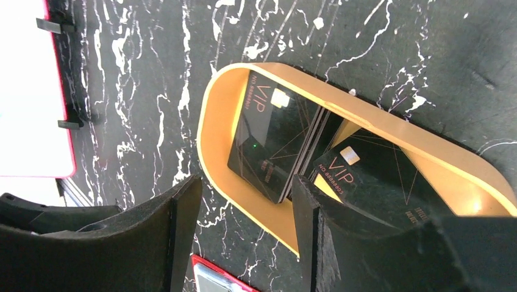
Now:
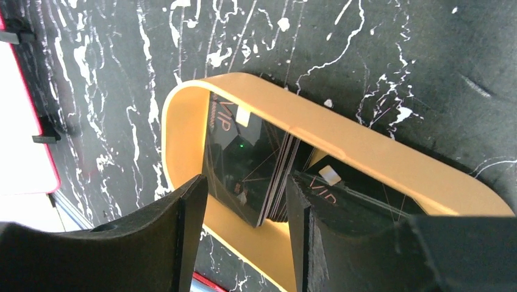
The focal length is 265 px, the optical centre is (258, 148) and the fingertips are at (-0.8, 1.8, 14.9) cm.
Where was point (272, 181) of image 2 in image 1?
[298, 158]
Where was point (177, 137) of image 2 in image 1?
[212, 118]
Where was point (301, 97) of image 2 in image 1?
[330, 85]
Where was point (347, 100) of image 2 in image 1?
[370, 89]
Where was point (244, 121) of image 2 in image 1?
[279, 102]
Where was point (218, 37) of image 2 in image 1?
[257, 32]
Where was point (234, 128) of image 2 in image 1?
[268, 110]
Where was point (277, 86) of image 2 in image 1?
[309, 75]
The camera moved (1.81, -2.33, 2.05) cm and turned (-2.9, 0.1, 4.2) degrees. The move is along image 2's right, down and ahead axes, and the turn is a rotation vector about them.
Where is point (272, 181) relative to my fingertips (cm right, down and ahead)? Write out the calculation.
Match in image 1: (298, 158)
Lens distortion: small
With the camera's turn undone = (298, 158) rotated by (2.9, -0.1, -4.2) degrees = (298, 142)
Disparity in y = 142 - 181 = -39 px
Pixels from centre = 142 - 148 = -6 px
Depth = (focal length · move down - pixels from centre · move ahead) / disparity = (265 · (-2.33) - (-6) · 2.05) / (-39) = (-617.45 - (-12.3)) / (-39) = -605.15 / (-39) = 15.5 cm
Right of the camera = (x - centre x) · depth / focal length = (272 - 258) · 15.5 / 265 = 0.8 cm
Down from the camera = (y - centre y) · depth / focal length = (181 - 148) · 15.5 / 265 = 1.9 cm
Offset = (right, down, depth) - fingertips = (0.8, 1.9, 15.5) - (-0.8, 1.8, 14.9) = (1.6, 0.1, 0.6) cm
Between the fingers? yes
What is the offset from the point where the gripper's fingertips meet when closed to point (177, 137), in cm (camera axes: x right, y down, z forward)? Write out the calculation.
Match in image 1: (212, 118)
Lens distortion: small
With the camera's turn undone = (212, 118) rotated by (2.9, -0.1, -4.2) degrees = (209, 108)
Disparity in x = 209 - 177 = 32 px
Pixels from centre = 209 - 258 = -49 px
Depth = (focal length · move right - pixels from centre · move ahead) / disparity = (265 · 1.81 - (-49) · 2.05) / 32 = (479.65 - (-100.45)) / 32 = 580.1 / 32 = 18.1 cm
Right of the camera = (x - centre x) · depth / focal length = (177 - 258) · 18.1 / 265 = -5.5 cm
Down from the camera = (y - centre y) · depth / focal length = (137 - 148) · 18.1 / 265 = -0.8 cm
Offset = (right, down, depth) - fingertips = (-5.5, -0.8, 18.1) - (-0.8, 1.8, 14.9) = (-4.7, -2.6, 3.2) cm
Between the fingers? no
